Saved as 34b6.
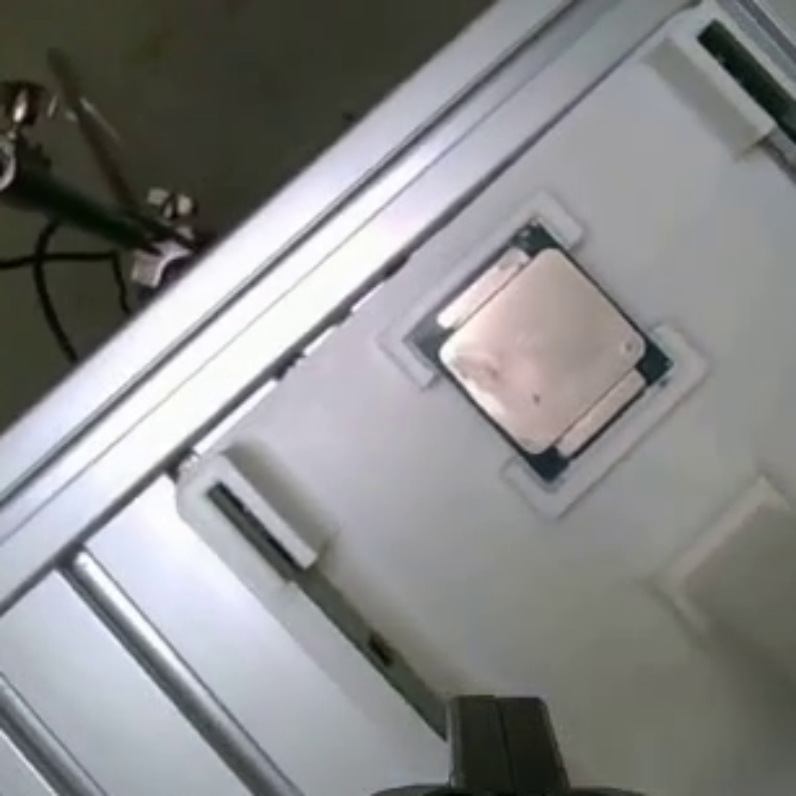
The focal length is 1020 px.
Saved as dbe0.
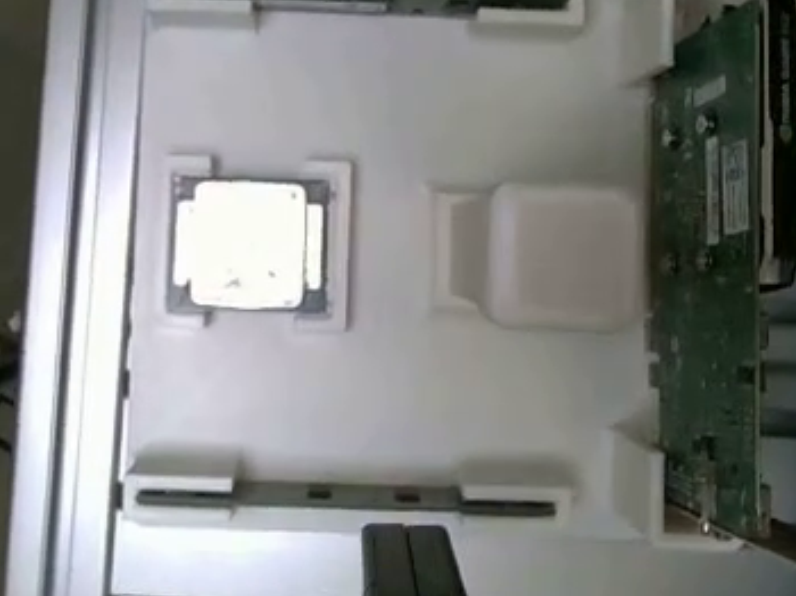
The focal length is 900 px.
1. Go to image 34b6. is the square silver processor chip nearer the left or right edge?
Right
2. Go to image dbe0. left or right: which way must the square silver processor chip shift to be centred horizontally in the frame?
Right
